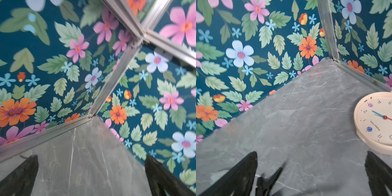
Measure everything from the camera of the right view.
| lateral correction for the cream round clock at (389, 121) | right by 16.1 centimetres |
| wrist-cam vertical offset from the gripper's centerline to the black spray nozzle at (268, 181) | down by 19.1 centimetres |
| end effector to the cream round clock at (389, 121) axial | 11.6 centimetres |
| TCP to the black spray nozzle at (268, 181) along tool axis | 8.1 centimetres |
